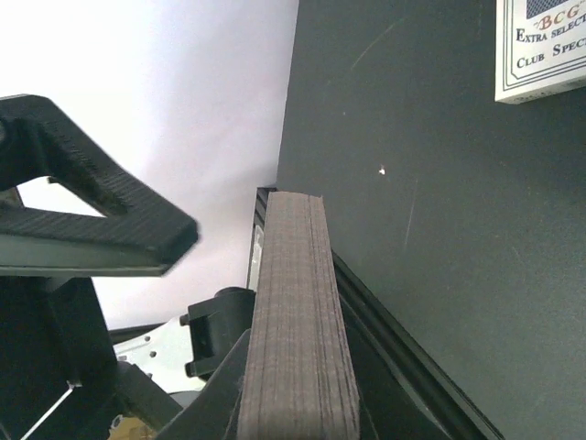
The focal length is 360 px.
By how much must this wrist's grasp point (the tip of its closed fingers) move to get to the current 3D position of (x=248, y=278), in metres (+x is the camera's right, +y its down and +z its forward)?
(-0.084, 0.080, 0.621)

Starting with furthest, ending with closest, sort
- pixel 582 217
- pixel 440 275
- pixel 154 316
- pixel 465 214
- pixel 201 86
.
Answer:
pixel 154 316 → pixel 201 86 → pixel 440 275 → pixel 465 214 → pixel 582 217

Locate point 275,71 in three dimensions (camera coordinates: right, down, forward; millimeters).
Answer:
(-22, -233, 555)

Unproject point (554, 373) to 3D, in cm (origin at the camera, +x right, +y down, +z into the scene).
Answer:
(14.0, 8.1, 18.8)

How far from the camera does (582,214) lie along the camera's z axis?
0.565 ft

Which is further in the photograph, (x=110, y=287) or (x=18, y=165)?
(x=110, y=287)

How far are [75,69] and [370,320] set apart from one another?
0.48m

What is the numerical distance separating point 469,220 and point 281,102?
1.373ft

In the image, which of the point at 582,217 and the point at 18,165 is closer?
the point at 18,165

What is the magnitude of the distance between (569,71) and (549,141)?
38 millimetres

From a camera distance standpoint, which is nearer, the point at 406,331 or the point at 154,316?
the point at 406,331

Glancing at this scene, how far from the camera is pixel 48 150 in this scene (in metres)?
0.11

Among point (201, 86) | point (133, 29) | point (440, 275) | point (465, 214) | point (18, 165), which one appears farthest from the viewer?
point (201, 86)

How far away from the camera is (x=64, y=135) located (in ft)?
0.35

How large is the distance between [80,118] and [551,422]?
0.58 m

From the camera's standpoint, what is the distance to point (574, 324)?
0.18m

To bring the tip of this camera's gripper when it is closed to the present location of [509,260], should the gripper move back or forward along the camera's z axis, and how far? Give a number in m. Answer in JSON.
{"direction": "forward", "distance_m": 0.113}

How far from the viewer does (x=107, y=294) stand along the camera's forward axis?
2.117 feet

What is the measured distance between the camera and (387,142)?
12.11 inches

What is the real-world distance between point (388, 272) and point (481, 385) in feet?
0.36

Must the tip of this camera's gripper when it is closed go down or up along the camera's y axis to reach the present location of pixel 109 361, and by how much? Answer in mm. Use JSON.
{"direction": "down", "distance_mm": 35}

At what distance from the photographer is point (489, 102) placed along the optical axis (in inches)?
8.51

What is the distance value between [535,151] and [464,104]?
5.9cm

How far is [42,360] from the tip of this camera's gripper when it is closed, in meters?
0.12

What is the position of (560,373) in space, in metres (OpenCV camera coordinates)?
(0.142, 0.079, 0.185)

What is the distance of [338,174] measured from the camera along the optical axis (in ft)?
1.27

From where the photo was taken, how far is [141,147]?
0.54 m
